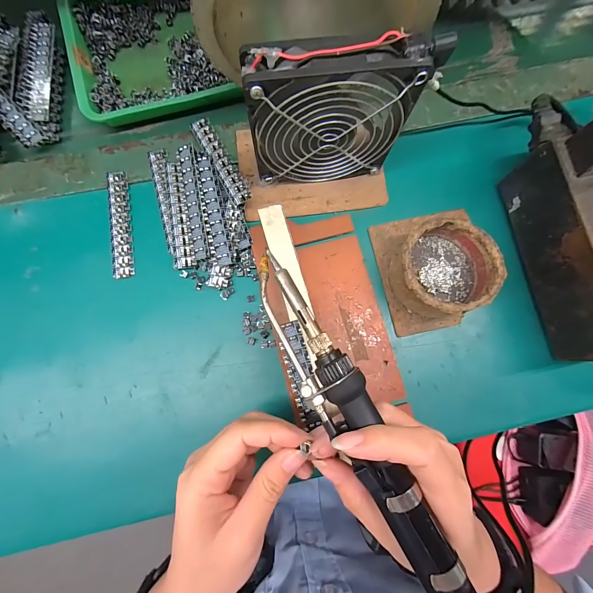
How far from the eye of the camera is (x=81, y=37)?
0.312 meters

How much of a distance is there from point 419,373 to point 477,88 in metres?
0.310

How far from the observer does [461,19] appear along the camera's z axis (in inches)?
13.66

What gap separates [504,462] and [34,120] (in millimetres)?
801

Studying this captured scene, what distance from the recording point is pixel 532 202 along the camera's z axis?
26.0 centimetres

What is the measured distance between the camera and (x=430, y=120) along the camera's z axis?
1.014 feet

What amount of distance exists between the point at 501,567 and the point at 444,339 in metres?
0.159

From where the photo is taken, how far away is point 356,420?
15.0 centimetres

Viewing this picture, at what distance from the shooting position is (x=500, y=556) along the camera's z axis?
195 mm

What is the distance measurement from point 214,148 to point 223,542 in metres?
0.307

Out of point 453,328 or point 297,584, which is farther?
point 453,328

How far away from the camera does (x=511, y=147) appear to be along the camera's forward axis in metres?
0.304

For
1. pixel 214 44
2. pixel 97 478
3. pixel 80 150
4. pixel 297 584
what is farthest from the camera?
pixel 80 150

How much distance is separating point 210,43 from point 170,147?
0.339 ft

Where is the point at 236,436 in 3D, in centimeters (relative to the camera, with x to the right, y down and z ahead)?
(-3.4, 7.9, 16.5)

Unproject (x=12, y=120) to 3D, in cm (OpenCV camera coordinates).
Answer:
(-28.1, -17.5, 29.0)

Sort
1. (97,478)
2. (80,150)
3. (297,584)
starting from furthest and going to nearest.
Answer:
(80,150) > (97,478) > (297,584)

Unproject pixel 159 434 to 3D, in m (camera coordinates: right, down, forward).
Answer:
(-0.119, 0.121, 0.255)

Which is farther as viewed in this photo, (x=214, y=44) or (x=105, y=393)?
(x=105, y=393)

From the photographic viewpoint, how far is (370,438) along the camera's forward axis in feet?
0.443

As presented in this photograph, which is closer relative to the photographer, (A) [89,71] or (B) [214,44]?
(B) [214,44]

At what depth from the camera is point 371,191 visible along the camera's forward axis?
0.296m

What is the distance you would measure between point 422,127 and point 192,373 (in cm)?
33.8
